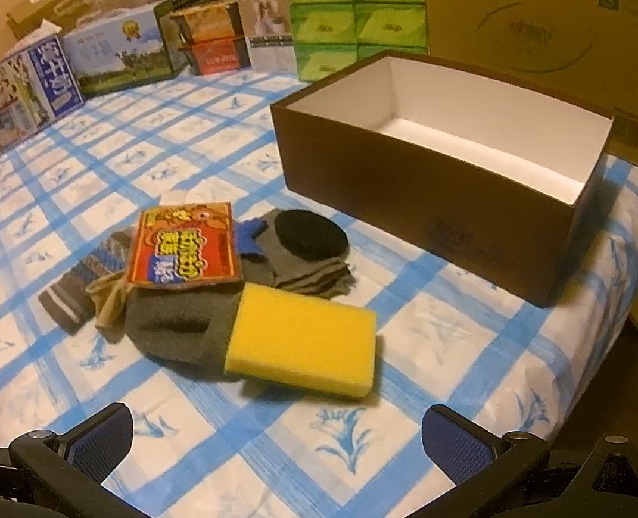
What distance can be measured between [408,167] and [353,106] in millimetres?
236

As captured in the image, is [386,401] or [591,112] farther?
[591,112]

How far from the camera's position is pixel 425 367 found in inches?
13.90

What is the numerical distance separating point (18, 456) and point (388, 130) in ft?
2.135

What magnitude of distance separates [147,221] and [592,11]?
636 millimetres

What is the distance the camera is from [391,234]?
1.564 ft

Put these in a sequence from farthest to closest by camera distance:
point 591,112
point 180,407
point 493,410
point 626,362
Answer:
point 626,362, point 591,112, point 180,407, point 493,410

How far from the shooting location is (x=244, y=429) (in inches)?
12.92

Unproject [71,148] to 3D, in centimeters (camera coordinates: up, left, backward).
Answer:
(23.8, 49.7, -79.6)

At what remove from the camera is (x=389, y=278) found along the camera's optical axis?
1.415ft

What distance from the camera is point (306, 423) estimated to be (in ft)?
1.076

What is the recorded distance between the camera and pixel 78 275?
0.460 meters

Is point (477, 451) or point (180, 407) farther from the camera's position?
point (180, 407)

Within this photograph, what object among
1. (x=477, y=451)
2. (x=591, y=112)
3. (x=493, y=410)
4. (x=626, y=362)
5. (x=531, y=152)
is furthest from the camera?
(x=626, y=362)

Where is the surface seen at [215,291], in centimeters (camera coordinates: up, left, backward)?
(-2.9, 9.4, -40.2)

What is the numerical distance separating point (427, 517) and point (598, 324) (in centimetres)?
41.4

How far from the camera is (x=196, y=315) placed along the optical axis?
377mm

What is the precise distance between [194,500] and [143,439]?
0.074 metres

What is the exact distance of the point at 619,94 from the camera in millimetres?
497

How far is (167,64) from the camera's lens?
986 millimetres

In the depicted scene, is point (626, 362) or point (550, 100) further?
point (626, 362)

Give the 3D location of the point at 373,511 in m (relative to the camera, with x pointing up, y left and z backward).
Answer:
(-0.171, -0.041, -0.269)

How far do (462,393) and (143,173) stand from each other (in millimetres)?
562
